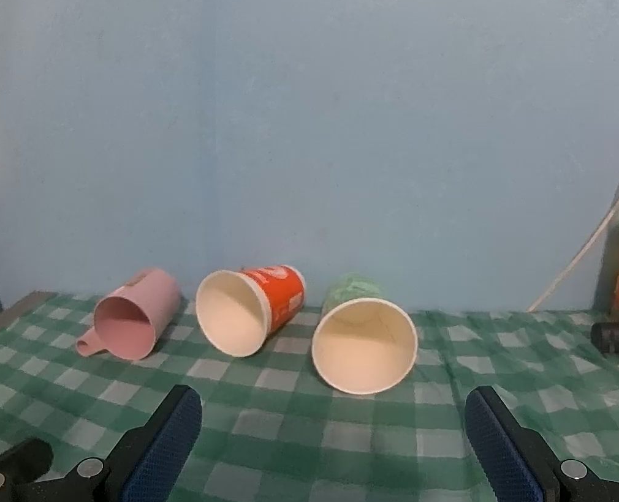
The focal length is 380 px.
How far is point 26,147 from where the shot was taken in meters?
0.460

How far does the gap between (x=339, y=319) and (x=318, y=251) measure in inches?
5.19

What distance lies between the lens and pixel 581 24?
30.9 cm

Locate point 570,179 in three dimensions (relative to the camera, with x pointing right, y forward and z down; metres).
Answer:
(0.313, 0.373, -0.097)

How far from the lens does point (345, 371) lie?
317 mm

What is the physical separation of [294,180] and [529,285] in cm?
31.8

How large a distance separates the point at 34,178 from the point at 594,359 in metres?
0.788

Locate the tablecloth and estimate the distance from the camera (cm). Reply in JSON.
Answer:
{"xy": [350, 482], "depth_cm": 21.1}

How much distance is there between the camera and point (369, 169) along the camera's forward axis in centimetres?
41.0

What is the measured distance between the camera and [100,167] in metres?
0.453

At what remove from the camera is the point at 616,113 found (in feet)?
1.098

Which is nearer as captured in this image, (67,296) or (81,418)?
(81,418)

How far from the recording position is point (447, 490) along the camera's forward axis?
7.69 inches

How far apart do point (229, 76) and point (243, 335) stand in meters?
0.292

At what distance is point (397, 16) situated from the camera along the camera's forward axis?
352mm

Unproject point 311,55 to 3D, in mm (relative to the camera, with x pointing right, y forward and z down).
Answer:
(-1, 379, -218)

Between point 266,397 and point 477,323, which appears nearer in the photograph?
point 266,397

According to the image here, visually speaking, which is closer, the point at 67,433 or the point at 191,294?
the point at 67,433
